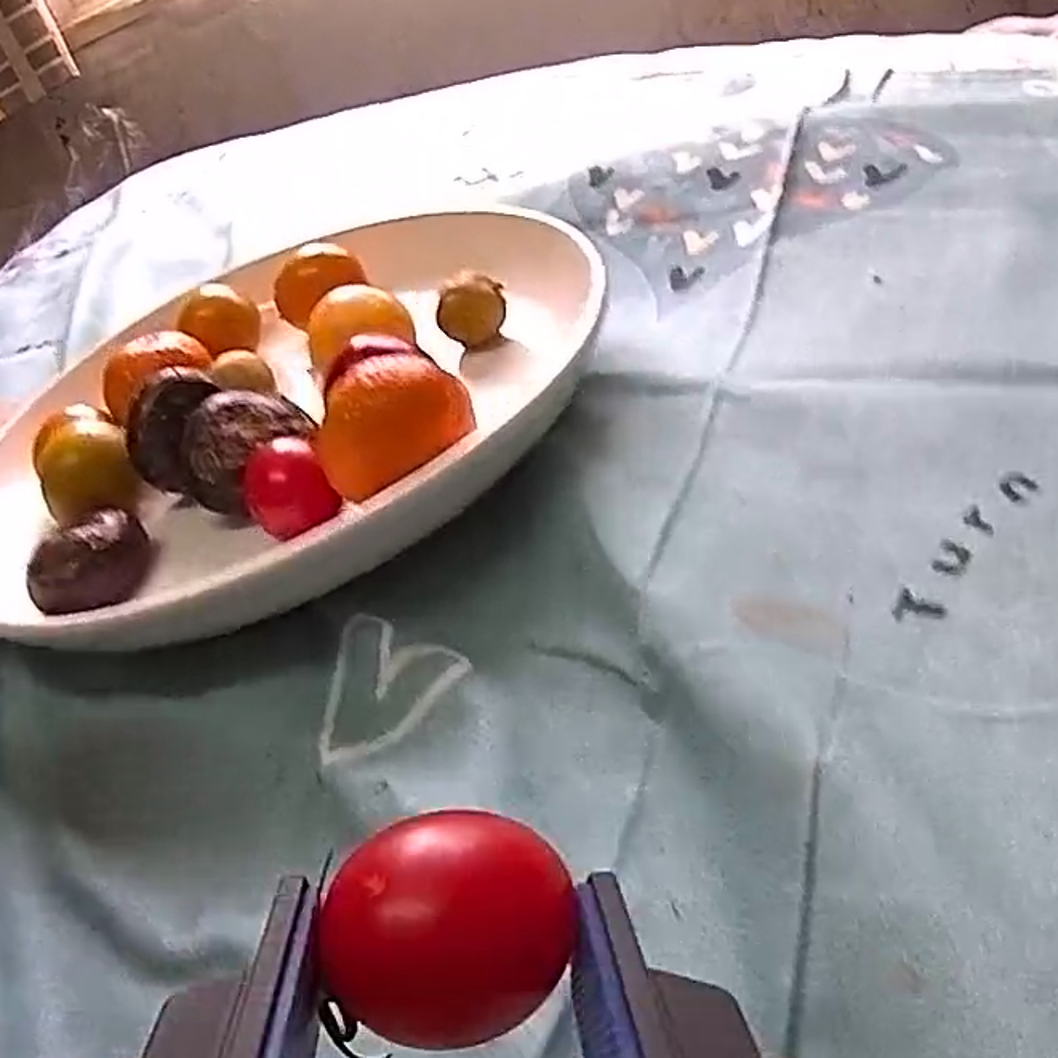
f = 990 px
1. Is the red tomato at column 447, row 924 less than 0.8 inches wide?
1: No
2: Yes
1
2. For reaching the fruit plate at column 517, row 410, does the red tomato at column 447, row 924 go up or down in the picture?
1: down
2: up
2
3. the move from the red tomato at column 447, row 924 to the orange at column 392, row 410 in camera left/right, up/down, forward/back?
1: left: 1 inch, up: 4 inches, forward: 6 inches
2: left: 1 inch, down: 4 inches, forward: 6 inches
1
4. Is the red tomato at column 447, row 924 a place that the fruit plate at column 517, row 410 reaches by moving closer to the camera or farther from the camera?
1: farther
2: closer
2
